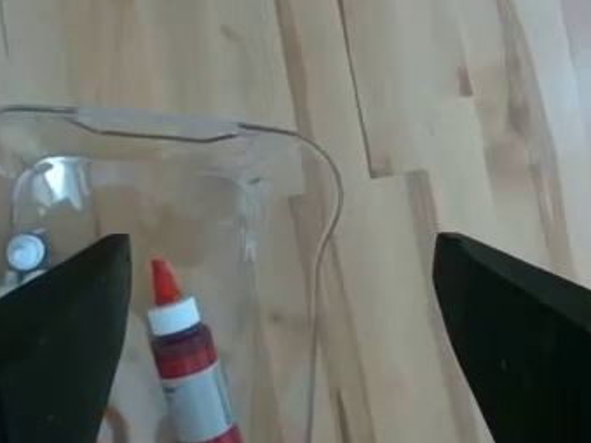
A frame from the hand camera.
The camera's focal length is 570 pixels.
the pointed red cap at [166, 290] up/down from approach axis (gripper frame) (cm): down: 11.8
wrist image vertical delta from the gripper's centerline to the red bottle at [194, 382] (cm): down: 15.8
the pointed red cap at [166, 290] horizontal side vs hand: left
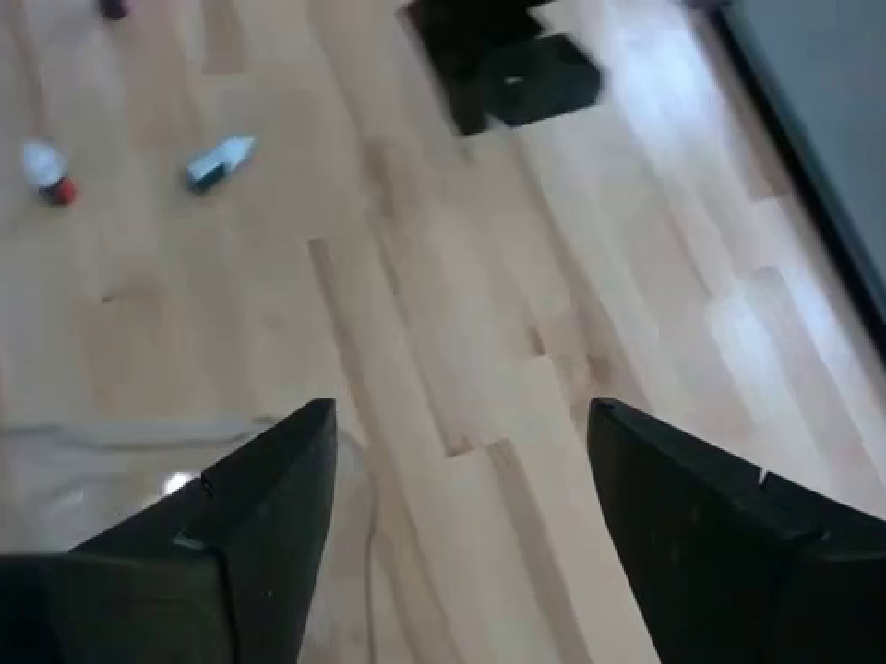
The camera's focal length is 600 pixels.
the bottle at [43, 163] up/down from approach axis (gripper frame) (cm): up: 2.7
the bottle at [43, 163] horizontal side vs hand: left
